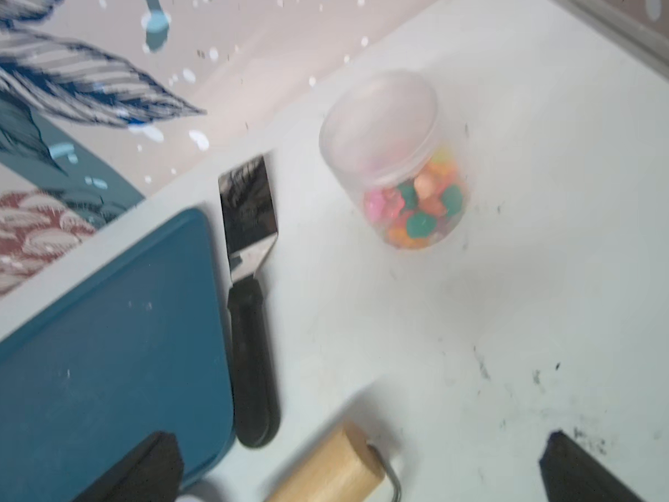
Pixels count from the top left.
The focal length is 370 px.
Query: Tell me how far into the scene the spot at x=201, y=48 sits, measured from the camera. In cm, please. Just the number.
Result: 42.7
Query: Could you check if the spot at x=213, y=498 is closer to the camera than 70cm? Reply YES or NO.
Result: YES
Query: How far from the spot at x=213, y=498 is the spot at x=566, y=70? In cm, please. Just the number.
Result: 43.0
Query: Tell me which of the spot at x=169, y=177 and the spot at x=431, y=256 sits nearer to the lens.
Result: spot at x=431, y=256
Query: What's the camera's distance to the spot at x=111, y=207? In cm, please. Just the number.
Result: 53.2
Query: Please compare the spot at x=566, y=70 and the spot at x=619, y=461 and say which is nearer to the camera.
Result: spot at x=619, y=461
Query: how far between the spot at x=431, y=256 and the spot at x=111, y=207
In cm, please. Just the number.
Result: 45.6
Query: In the actual world, the spot at x=619, y=461 is how far from the spot at x=169, y=177? In cm, please. Just the number.
Result: 53.6
